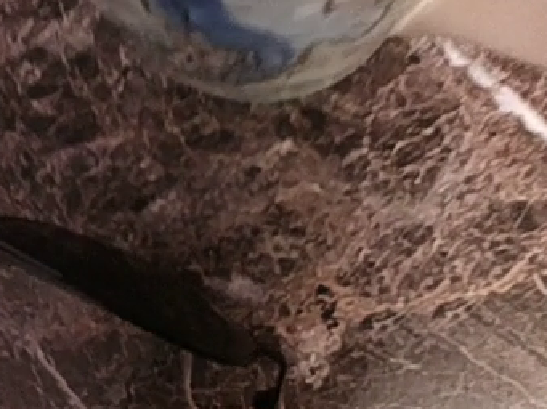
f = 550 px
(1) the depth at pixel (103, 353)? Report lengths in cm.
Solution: The distance between the lens and pixel (103, 353) is 13.7 cm.
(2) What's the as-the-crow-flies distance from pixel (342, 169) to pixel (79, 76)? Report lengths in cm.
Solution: The distance of pixel (342, 169) from pixel (79, 76) is about 7.4 cm.
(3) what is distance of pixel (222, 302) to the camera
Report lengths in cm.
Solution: The camera is separated from pixel (222, 302) by 13.8 cm.
